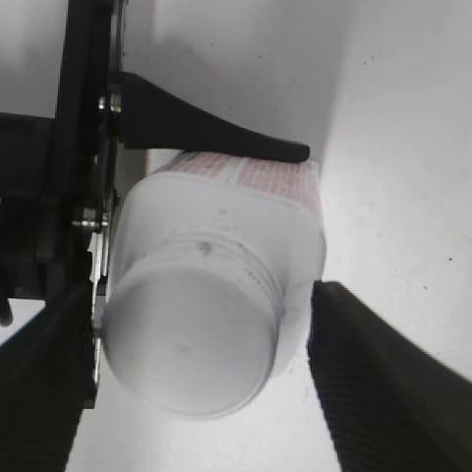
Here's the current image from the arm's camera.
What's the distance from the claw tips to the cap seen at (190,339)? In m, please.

0.021 metres

